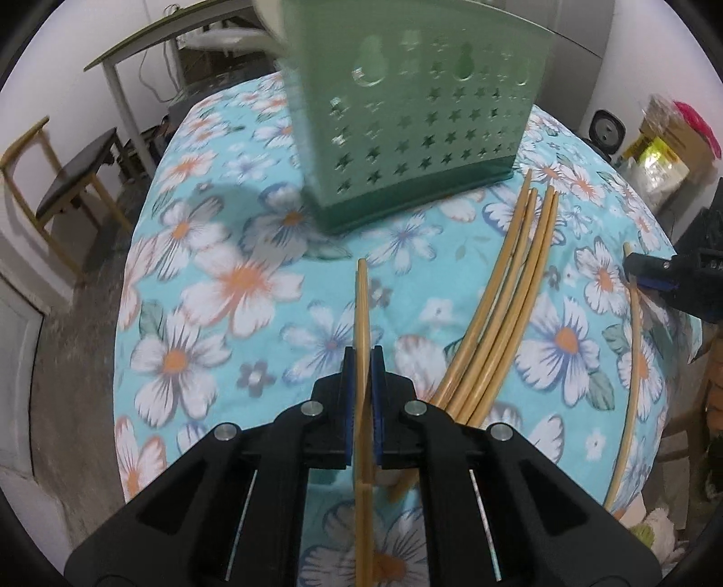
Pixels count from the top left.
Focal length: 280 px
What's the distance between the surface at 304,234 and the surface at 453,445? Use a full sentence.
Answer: The distance from the surface at 304,234 to the surface at 453,445 is 14.2 centimetres.
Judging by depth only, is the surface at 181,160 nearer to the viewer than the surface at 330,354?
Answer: No
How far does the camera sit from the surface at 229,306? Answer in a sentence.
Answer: The distance between the camera and the surface at 229,306 comes out to 13.5 centimetres.
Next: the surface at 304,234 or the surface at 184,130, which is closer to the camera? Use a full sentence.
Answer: Between the surface at 184,130 and the surface at 304,234, the nearer to the camera turns out to be the surface at 304,234.
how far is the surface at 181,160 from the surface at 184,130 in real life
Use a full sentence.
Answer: Measured point to point, the surface at 184,130 and the surface at 181,160 are 11.1 centimetres apart.
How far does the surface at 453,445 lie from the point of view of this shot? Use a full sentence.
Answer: The camera sees the surface at 453,445 at a depth of 6.1 centimetres.
